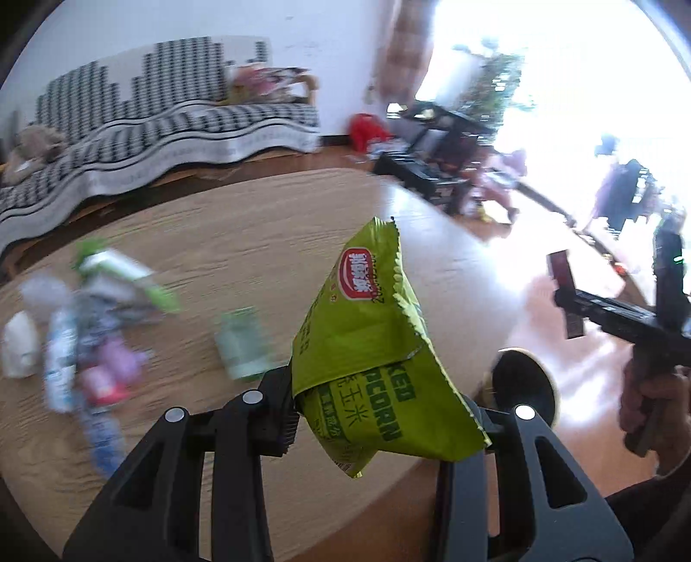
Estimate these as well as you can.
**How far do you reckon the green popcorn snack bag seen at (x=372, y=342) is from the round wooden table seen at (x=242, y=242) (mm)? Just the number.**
326

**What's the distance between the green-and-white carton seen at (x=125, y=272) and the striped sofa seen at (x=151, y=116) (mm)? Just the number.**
1313

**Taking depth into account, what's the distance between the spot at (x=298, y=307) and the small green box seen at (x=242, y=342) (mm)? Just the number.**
89

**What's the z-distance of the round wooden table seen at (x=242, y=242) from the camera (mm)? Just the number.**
351

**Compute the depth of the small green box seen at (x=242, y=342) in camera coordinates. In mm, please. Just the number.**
212

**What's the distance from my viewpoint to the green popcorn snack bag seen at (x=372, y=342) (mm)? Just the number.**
72

